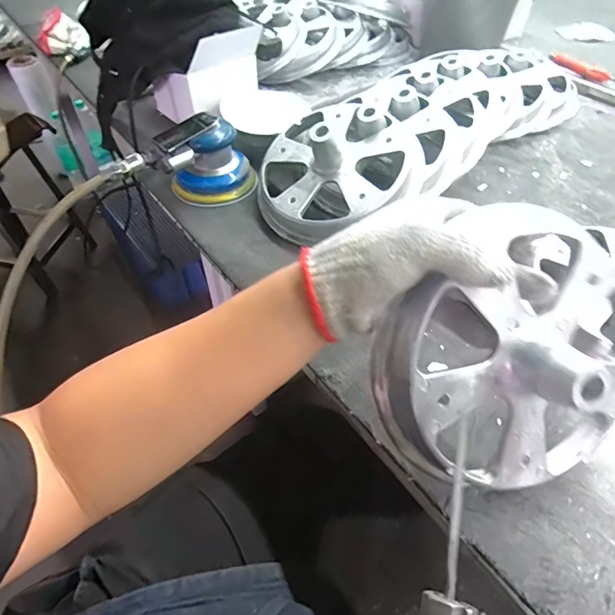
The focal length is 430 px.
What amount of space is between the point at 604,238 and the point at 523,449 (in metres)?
0.321

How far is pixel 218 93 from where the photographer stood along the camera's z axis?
63.6 cm

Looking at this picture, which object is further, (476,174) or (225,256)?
(476,174)

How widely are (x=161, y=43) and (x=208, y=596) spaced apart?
631 millimetres

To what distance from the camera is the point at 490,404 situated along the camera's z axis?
299mm

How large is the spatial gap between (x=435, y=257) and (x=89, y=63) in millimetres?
882

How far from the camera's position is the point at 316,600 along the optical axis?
551 millimetres

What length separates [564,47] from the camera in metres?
0.953

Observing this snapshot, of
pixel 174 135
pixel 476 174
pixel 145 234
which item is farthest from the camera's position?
pixel 145 234

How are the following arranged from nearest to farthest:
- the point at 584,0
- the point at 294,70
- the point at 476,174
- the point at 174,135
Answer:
the point at 174,135 < the point at 476,174 < the point at 294,70 < the point at 584,0

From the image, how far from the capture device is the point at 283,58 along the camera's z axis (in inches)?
28.57

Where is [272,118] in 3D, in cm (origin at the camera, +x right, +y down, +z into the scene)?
(-6.0, -32.4, 70.5)

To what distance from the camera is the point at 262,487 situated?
58.3 centimetres

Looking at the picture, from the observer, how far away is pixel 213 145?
525 mm

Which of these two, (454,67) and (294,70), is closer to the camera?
(454,67)

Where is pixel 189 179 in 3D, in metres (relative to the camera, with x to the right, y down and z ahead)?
(-0.155, -0.170, 0.554)

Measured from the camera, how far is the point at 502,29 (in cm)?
78.1

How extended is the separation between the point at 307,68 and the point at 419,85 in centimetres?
26.4

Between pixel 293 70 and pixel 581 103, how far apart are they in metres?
0.536

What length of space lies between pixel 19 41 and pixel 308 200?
221.3 centimetres

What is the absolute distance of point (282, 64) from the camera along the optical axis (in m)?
0.729

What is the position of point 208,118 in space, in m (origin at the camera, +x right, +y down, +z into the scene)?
(-0.123, -0.237, 0.518)

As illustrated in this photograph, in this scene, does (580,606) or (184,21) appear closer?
(580,606)
